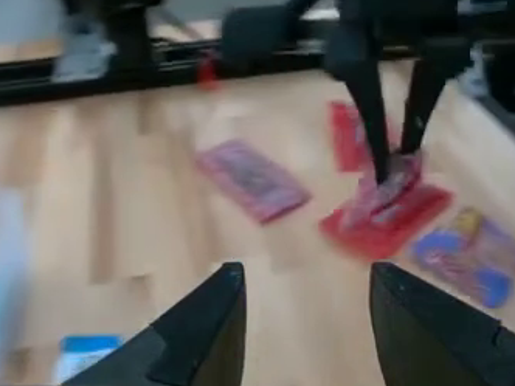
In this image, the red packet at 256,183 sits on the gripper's left.
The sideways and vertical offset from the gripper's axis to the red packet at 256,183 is 1.7cm to the left and 8.6cm down.
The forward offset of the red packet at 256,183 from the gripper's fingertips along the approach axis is 32.3cm.
